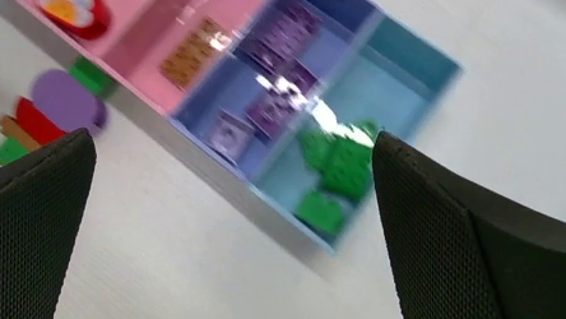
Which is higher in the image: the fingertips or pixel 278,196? the fingertips
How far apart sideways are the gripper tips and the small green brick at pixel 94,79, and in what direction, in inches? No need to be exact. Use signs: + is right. -5
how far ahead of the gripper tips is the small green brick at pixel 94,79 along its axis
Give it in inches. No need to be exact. 7
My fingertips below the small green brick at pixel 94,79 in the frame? yes
